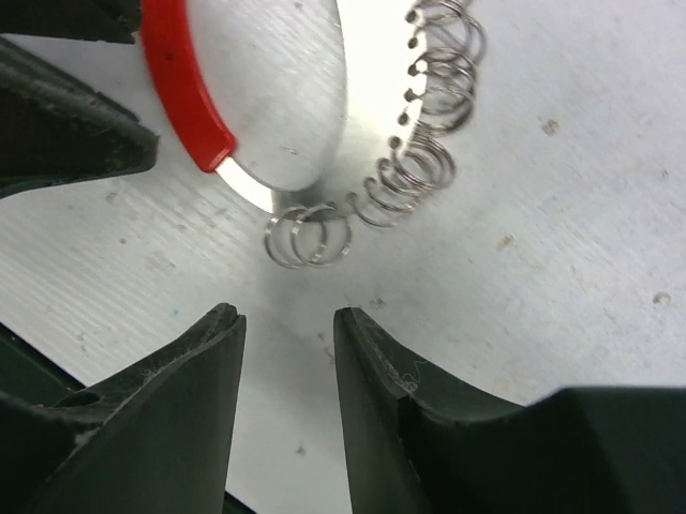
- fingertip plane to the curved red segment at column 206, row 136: 0.058 m
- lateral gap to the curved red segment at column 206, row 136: 0.029 m left
